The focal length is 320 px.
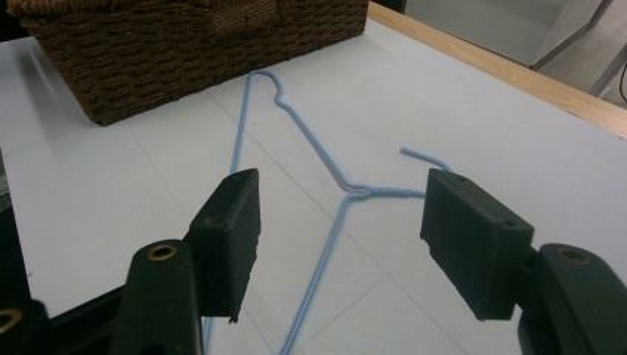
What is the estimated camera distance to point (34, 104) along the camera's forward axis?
347 millimetres

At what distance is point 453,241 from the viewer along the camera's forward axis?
0.086m

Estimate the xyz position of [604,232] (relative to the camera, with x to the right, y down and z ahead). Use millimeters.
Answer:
(229, 44, 251)

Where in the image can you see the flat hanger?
(329,159)

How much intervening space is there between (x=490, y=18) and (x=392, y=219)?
5.607 feet

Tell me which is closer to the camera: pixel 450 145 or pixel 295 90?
pixel 450 145

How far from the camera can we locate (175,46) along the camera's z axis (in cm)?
32.5

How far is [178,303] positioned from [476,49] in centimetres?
55.6

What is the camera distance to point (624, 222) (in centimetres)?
25.8

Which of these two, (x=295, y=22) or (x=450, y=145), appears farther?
(x=295, y=22)

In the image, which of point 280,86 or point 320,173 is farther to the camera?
point 280,86

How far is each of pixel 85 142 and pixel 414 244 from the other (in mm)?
319

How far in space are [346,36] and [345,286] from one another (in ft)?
1.179

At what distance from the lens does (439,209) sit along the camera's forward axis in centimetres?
9.3

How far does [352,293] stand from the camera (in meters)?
0.218

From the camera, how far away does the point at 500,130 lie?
333 mm

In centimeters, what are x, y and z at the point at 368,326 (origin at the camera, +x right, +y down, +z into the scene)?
(3.6, 9.5, 20.4)

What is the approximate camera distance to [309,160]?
30.1cm
